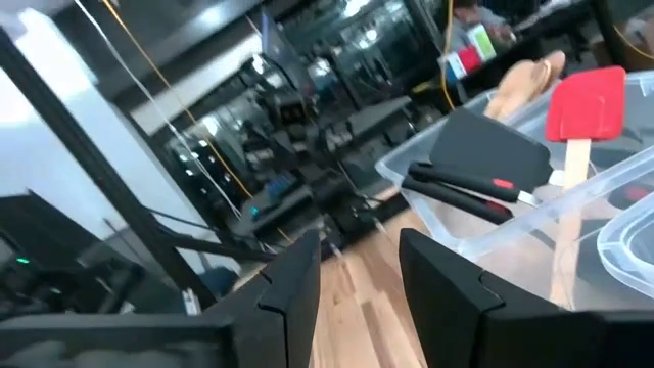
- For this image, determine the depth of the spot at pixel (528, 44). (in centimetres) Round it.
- about 294 cm
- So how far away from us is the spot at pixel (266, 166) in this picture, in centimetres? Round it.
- about 55 cm
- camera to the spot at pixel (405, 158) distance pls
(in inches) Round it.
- about 22 in
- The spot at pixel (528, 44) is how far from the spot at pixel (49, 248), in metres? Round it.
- about 4.11 m
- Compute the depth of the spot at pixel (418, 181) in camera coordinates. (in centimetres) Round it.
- about 37 cm
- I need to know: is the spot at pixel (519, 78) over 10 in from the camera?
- yes
